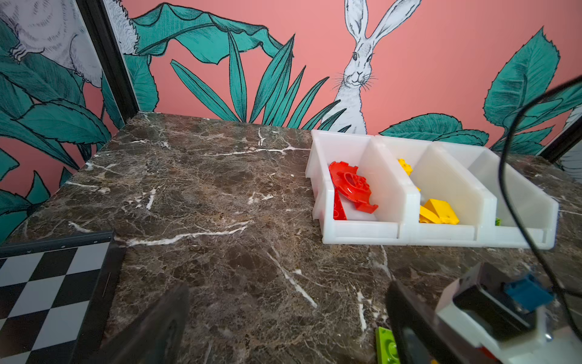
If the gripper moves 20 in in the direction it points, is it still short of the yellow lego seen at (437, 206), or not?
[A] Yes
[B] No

[B]

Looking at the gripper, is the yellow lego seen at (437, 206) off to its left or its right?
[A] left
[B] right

[B]

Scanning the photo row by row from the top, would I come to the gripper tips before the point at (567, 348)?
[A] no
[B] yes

[B]

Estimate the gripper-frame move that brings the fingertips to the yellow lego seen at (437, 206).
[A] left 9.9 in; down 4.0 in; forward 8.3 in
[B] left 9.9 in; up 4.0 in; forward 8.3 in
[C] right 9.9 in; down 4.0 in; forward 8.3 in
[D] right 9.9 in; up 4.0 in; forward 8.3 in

[C]

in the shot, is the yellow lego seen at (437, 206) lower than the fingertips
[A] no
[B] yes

[A]

